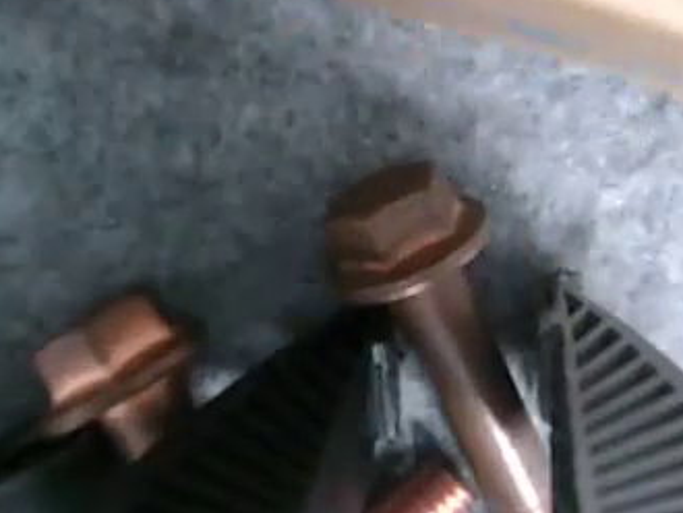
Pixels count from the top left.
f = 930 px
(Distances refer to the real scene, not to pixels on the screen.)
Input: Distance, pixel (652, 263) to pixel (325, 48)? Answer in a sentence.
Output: I get 50 mm.
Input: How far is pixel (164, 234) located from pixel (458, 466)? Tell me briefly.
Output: Approximately 47 mm.
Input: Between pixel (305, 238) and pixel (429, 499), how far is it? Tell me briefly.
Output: roughly 36 mm
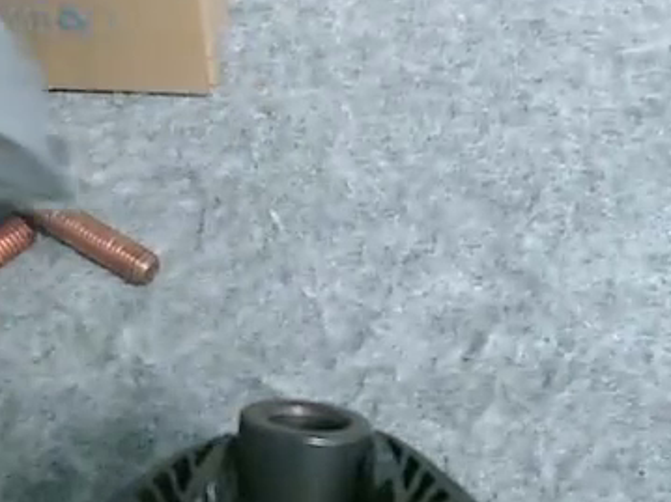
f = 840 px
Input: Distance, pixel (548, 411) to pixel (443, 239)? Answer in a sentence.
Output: I get 57 mm.
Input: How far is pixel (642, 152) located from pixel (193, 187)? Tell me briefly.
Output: Approximately 133 mm.
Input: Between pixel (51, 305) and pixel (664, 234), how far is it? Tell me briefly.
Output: roughly 166 mm
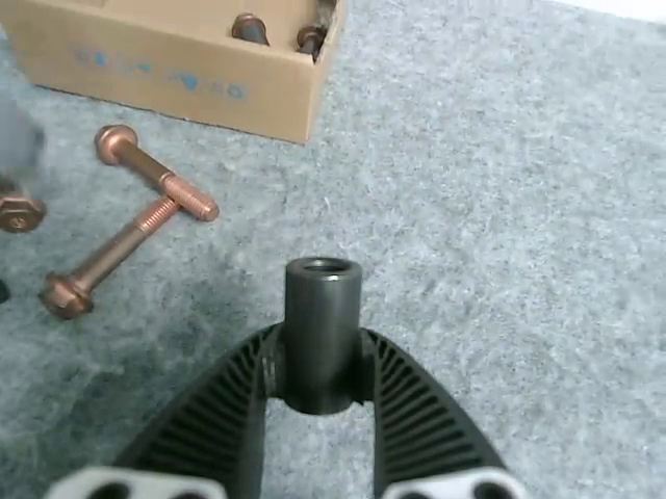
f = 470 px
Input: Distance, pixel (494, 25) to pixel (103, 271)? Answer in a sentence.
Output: I get 317 mm.
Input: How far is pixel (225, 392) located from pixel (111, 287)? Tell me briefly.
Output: Approximately 119 mm.
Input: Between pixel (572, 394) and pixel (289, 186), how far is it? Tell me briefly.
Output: roughly 157 mm
